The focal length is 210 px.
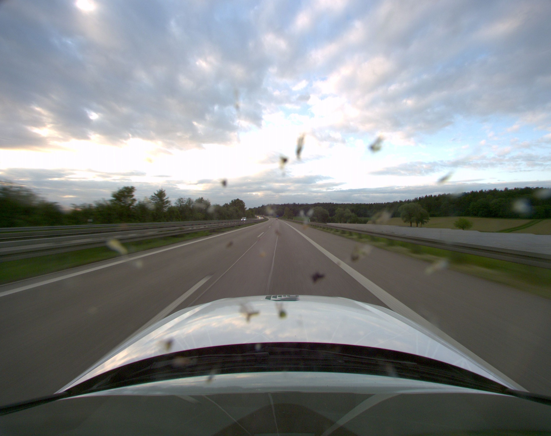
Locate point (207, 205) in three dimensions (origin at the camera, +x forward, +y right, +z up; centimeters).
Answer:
(7655, -2676, 408)

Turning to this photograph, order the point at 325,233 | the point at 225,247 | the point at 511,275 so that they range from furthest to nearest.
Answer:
1. the point at 325,233
2. the point at 225,247
3. the point at 511,275

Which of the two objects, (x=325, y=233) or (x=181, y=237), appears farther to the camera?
(x=325, y=233)

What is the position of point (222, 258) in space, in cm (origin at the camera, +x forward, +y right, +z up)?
(772, -212, -155)

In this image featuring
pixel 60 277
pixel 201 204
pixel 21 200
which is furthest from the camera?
pixel 201 204

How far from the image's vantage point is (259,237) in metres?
16.4

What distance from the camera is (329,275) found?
535cm

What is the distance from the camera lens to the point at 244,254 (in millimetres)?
8483

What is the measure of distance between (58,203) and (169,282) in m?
33.2

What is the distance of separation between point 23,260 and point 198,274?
6.42m

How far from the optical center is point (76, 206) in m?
27.8

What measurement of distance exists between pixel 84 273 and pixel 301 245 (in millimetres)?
8612

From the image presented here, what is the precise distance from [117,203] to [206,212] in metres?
40.8

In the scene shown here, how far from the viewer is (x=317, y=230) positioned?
24646 mm

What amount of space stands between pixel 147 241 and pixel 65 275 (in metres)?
7.03

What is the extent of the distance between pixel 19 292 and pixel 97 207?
3457cm

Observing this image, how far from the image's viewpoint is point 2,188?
67.2 ft

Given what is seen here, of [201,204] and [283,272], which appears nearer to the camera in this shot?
[283,272]

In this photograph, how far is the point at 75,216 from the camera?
27.6 metres

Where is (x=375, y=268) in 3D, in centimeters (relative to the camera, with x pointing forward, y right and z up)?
(598, 278, -148)

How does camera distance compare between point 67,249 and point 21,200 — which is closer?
point 67,249

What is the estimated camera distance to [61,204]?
26110 mm

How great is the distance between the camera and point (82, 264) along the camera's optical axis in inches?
274
